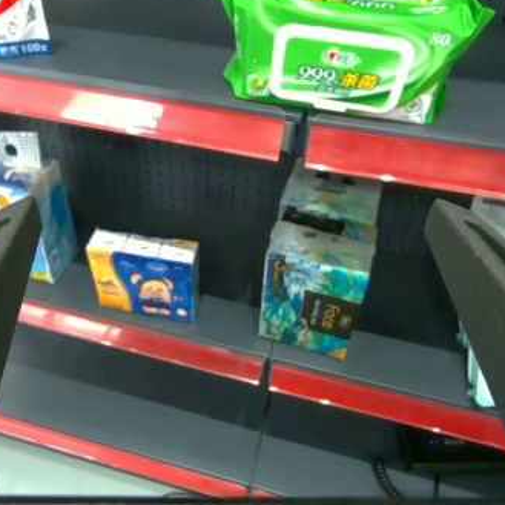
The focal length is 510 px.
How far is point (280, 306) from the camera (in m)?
0.696
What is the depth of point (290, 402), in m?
1.041
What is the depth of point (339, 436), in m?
0.994
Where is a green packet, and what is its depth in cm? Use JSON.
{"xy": [350, 46], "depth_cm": 42.2}
